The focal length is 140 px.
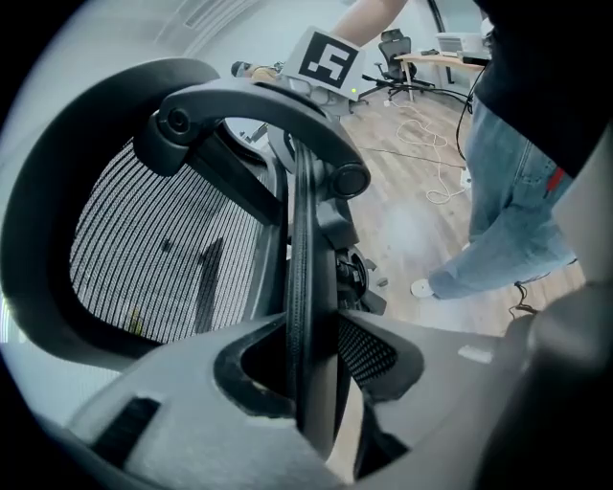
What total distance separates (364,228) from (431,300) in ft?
2.322

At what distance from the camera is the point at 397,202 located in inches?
41.18

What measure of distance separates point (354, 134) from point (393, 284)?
6.528 feet

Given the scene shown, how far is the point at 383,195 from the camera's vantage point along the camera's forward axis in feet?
3.713

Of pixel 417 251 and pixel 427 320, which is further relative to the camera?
pixel 417 251

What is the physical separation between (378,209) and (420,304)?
2.560ft

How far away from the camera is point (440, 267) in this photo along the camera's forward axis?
71.8 cm

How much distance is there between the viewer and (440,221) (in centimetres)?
80.8

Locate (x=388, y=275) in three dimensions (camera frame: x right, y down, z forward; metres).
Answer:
(0.539, 0.216, 0.900)

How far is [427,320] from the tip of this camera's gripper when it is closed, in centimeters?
97.6

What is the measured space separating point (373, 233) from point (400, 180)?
1.869 feet

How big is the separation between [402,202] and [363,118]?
5.950 feet

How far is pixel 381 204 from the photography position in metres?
1.118

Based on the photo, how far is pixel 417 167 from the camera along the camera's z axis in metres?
1.034

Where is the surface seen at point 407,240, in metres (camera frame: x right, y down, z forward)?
(0.694, -0.019, 0.906)

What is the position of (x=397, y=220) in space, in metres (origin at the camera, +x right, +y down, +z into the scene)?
(0.677, -0.175, 0.994)

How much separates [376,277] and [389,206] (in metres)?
0.584

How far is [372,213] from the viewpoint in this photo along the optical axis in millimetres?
1135

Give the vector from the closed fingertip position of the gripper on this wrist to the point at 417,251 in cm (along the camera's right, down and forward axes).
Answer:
(72.2, -0.1, 73.5)

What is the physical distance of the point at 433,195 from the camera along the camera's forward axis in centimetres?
88.6

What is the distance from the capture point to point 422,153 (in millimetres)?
1039

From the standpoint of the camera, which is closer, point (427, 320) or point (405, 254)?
point (427, 320)
